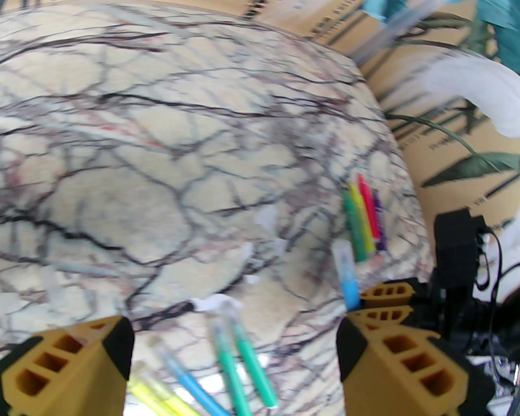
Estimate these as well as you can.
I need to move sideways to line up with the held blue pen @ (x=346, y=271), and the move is ten centimetres right.
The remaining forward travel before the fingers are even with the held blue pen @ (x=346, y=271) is nine centimetres.
